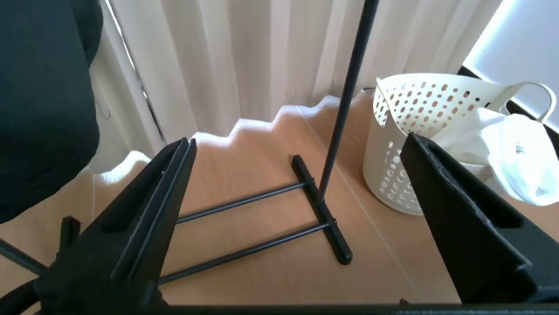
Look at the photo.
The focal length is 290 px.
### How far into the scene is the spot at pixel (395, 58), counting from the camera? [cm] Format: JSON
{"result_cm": 123.0}

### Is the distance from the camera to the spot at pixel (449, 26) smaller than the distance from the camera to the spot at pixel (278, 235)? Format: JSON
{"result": false}

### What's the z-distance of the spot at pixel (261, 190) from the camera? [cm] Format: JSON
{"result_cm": 100.7}

